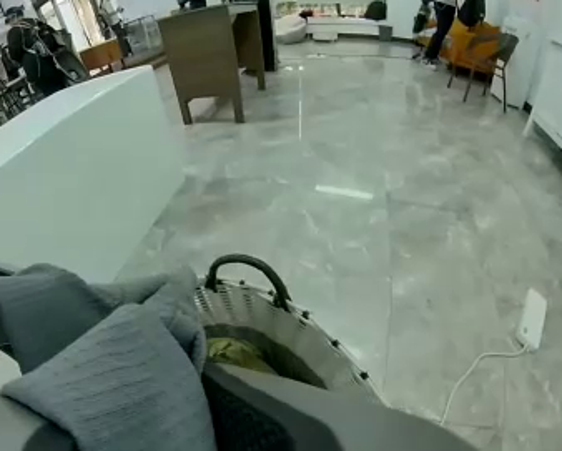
In the actual world, the spot at [374, 247] is how far from the spot at [153, 195] (m)? Return JSON.
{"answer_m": 0.87}

Say the depth of the spot at [230, 20]. Measure in m. Return JSON.
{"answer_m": 1.21}

which of the spot at [371, 45] and the spot at [153, 195] does the camera see from farther away
Return JSON.
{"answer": "spot at [371, 45]"}

How far is the spot at [374, 247] from where the picture was taken (m)? Return JSON.
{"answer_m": 0.93}

Looking at this photo, is the spot at [235, 25] or the spot at [177, 30] farther from where the picture was taken? Return JSON.
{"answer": "spot at [235, 25]"}

What's the camera depth reading for the spot at [218, 250] (m)? Return JSON.
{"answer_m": 0.88}

